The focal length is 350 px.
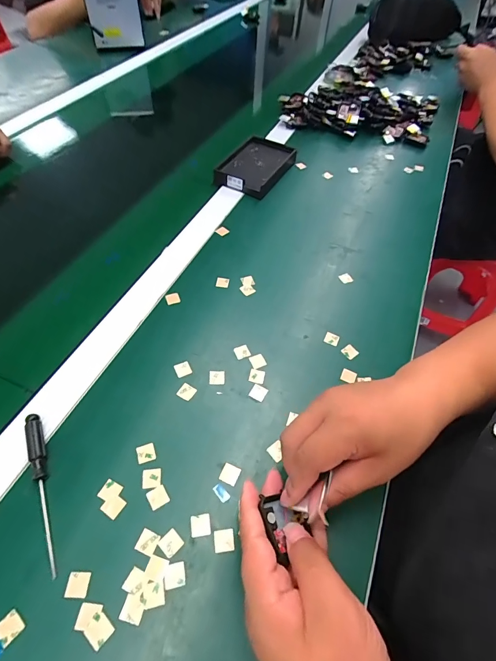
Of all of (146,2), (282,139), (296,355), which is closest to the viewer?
(296,355)

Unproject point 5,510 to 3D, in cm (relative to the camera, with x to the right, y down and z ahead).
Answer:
(-19.8, 14.7, 28.8)

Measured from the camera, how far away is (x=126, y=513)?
0.962 ft

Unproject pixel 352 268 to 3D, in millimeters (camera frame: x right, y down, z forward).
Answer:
(145, -86, 487)

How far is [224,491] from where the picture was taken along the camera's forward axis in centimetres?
30.7

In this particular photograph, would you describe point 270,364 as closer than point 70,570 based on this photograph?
No

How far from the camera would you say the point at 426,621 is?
0.853 ft

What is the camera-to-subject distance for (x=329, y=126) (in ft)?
2.310

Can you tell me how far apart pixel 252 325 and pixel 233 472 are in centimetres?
16.7

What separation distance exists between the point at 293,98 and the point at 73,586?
2.852 ft

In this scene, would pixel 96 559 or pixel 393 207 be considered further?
pixel 393 207

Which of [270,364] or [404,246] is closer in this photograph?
[270,364]

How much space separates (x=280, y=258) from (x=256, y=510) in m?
0.321

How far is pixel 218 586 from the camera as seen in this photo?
269 millimetres

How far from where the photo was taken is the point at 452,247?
3.045 feet

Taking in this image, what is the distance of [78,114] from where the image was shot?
3.441ft

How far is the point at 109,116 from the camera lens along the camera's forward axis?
41.41 inches

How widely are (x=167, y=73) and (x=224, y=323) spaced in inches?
56.91

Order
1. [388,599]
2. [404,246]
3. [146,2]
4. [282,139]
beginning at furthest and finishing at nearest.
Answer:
1. [146,2]
2. [282,139]
3. [404,246]
4. [388,599]

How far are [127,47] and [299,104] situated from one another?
526 millimetres

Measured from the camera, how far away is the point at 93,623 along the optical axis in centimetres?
25.1

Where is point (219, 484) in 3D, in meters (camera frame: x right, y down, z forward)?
(-0.025, 0.136, 0.310)

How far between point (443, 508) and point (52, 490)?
0.318m
